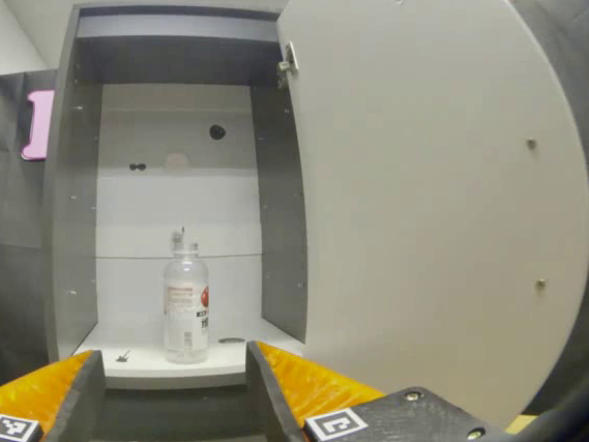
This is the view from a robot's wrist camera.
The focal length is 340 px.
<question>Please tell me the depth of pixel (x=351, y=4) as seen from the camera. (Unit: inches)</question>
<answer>12.6 in.</answer>
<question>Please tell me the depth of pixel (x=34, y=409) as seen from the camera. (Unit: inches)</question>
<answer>2.8 in.</answer>
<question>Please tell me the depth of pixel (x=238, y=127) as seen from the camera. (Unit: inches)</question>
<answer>30.5 in.</answer>
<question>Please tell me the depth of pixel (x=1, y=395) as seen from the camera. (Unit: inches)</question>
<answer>2.7 in.</answer>
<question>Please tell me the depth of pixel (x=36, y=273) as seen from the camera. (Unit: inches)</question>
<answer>30.3 in.</answer>
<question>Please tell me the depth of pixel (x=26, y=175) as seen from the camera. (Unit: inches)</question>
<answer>33.0 in.</answer>
